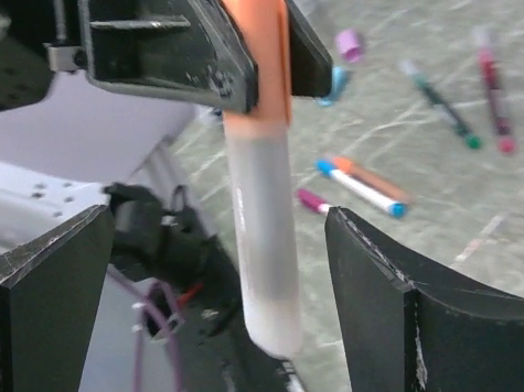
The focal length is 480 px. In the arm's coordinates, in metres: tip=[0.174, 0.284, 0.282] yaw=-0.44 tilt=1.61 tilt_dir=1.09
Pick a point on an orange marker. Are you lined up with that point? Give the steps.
Orange marker: at (345, 164)
Going straight down, the gripper lands at: (239, 227)
Error right in the picture ≈ -0.083 m (measured parallel to the ground, though from here the point appears right of the landing spot)
Error up in the picture ≈ 0.240 m
Picture right, in the arm's axes = (cos(yaw), sin(yaw)) = (cos(-0.44), sin(-0.44)) = (0.905, -0.426)
Picture up, in the arm's axes = (-sin(yaw), cos(yaw)) = (0.426, 0.905)
Move = error right × picture right + error up × picture up = -0.083 × (0.905, -0.426) + 0.240 × (0.426, 0.905) = (0.027, 0.253) m
Goal = tip + move = (0.174, 0.284) + (0.027, 0.253) = (0.201, 0.537) m
Length of the move = √(0.027² + 0.253²) = 0.254 m
Lined up (within 0.02 m)? 0.254 ≥ 0.02, so no
